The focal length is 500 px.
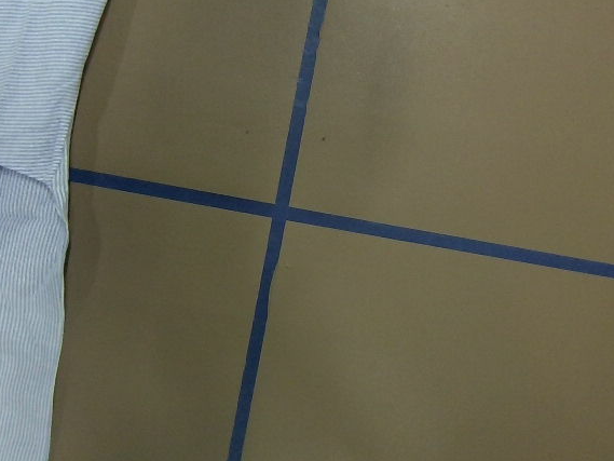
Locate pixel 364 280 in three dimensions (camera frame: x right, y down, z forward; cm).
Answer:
(4.2, 3.6, 36.2)

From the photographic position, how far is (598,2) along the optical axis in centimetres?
35.4

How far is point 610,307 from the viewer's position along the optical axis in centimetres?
36.6

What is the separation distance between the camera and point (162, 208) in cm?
35.8

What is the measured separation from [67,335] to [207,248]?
116 mm

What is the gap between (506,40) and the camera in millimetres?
355

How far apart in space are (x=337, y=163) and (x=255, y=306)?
0.12m

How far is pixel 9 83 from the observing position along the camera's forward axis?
1.128 ft

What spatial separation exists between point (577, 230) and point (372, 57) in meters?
0.20

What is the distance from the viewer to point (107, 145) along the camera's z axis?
355mm

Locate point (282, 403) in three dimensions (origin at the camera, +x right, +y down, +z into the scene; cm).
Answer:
(-1.8, 12.5, 36.6)

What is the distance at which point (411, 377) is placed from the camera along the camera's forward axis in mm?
366

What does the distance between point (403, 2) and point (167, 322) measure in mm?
284

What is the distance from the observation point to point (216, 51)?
0.35m

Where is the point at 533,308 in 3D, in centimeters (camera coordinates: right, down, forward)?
(16.7, 5.7, 36.5)

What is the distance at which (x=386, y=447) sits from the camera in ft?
1.21

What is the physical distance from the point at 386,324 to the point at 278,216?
0.365 ft

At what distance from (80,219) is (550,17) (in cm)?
36.8
